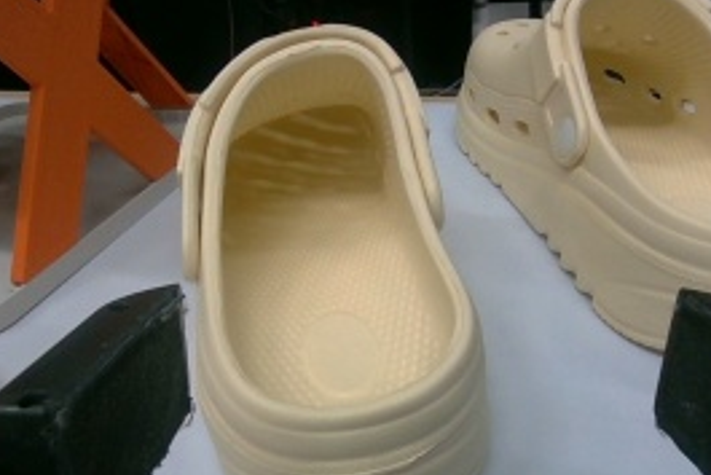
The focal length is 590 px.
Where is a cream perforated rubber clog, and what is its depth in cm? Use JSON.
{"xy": [342, 387], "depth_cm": 16.7}
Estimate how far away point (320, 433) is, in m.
0.13
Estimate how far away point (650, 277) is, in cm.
20.3
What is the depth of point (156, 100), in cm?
44.7
